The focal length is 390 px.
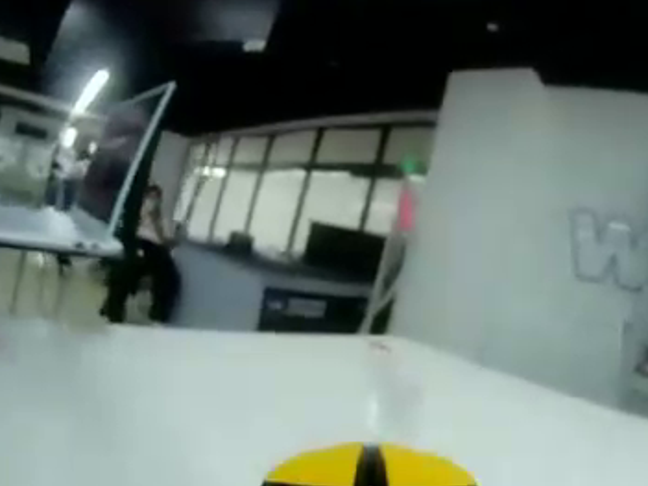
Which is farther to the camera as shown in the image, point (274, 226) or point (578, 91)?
point (274, 226)

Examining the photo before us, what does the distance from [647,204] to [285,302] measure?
2467 mm

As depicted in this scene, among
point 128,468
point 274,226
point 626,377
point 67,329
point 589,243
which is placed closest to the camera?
point 128,468

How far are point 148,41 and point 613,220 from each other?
2.708 m

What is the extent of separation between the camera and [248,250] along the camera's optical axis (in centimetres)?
266.1

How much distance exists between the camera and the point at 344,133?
4.371 m

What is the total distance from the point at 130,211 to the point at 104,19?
0.382 m

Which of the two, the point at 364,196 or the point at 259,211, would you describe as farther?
the point at 259,211

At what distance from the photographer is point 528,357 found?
90.32 inches

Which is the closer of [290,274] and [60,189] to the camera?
[290,274]

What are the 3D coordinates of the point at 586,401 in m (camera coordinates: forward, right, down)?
(0.720, 0.616, 0.373)

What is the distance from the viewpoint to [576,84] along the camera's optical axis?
7.666ft

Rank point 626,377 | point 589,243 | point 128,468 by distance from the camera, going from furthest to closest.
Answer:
point 589,243 > point 626,377 > point 128,468

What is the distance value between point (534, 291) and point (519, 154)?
3.306 ft

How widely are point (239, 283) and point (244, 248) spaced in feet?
1.391

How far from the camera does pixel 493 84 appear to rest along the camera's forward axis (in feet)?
9.001

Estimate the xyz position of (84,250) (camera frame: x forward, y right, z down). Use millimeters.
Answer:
(457, -324, 5)

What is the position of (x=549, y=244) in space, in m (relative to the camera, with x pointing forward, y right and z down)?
(2.365, 1.533, -0.003)

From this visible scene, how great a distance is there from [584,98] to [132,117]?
9.631 ft

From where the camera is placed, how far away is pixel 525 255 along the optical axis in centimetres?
246.1

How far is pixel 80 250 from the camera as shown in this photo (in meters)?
0.455

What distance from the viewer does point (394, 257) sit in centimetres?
280.9

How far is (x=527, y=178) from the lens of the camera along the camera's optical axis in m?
2.524
